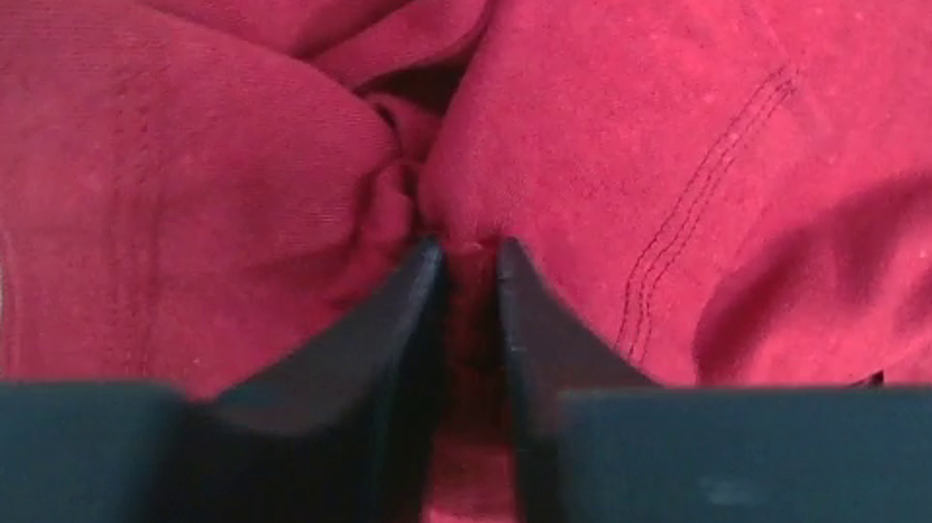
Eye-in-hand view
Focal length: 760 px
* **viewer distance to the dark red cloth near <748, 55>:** 18.4 centimeters.
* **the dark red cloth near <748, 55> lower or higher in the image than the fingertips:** Higher.
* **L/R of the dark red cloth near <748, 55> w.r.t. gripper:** Right.
